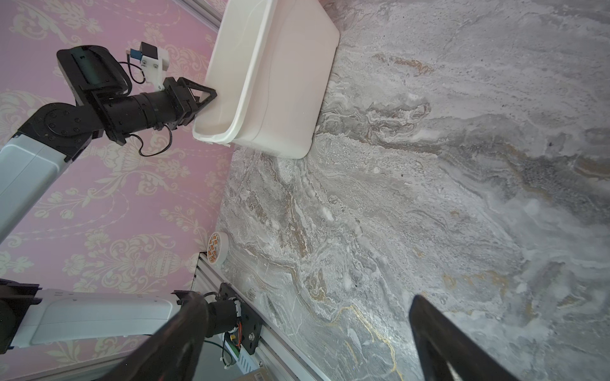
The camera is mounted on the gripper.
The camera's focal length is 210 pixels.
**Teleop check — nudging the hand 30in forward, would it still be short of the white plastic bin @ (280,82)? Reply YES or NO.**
NO.

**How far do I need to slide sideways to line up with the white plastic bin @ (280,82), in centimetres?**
4.6 left

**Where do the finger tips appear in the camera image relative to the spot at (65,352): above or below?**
Above.

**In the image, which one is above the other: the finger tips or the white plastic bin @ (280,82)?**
The white plastic bin @ (280,82).

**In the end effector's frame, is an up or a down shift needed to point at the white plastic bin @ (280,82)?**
up

